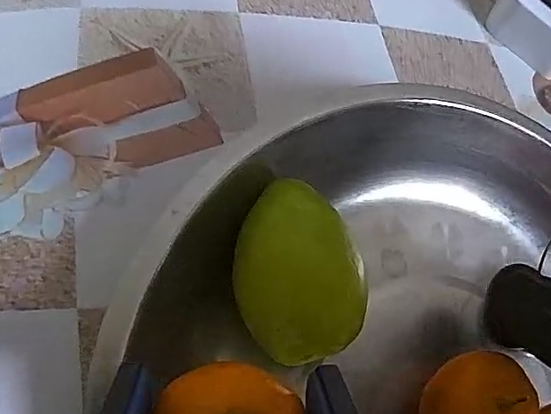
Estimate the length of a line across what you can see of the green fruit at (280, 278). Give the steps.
Actual size ~ 3.7 cm
Endpoints: (235, 299), (353, 245)
Size in the image = sqrt((353 - 235)**2 + (299 - 245)**2) = 130 px
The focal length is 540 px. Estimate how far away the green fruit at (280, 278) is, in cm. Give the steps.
Depth = focal length * actual size / size in the image = 540 * 3.7 / 130 = 15.4 cm
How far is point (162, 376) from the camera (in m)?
0.14
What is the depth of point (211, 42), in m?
0.21
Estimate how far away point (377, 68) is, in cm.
21.7
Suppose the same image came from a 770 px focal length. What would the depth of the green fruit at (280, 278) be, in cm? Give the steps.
Depth = focal length * actual size / size in the image = 770 * 3.7 / 130 = 21.9 cm
